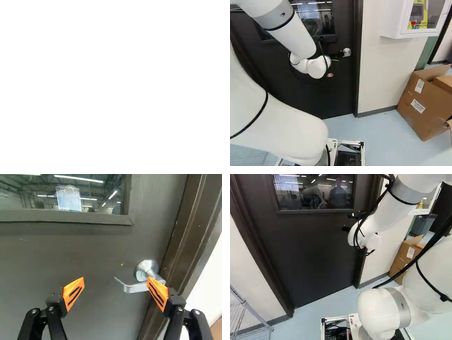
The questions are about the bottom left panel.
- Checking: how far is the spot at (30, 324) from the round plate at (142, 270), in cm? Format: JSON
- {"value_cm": 26.7}
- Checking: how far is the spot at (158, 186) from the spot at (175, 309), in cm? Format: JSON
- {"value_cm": 25.8}
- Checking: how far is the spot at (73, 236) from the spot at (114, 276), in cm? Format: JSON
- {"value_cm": 16.5}
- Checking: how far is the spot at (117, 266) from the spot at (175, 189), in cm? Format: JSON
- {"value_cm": 25.5}
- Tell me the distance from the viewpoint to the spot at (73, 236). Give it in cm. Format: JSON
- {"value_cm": 19.4}
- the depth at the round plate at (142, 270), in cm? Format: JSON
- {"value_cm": 27.4}
